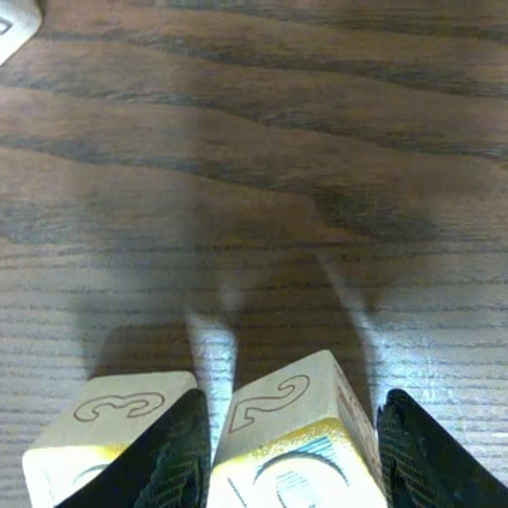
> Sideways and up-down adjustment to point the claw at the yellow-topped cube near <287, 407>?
Right by 0.000 metres; up by 0.001 metres.
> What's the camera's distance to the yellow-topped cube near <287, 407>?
0.096 metres.
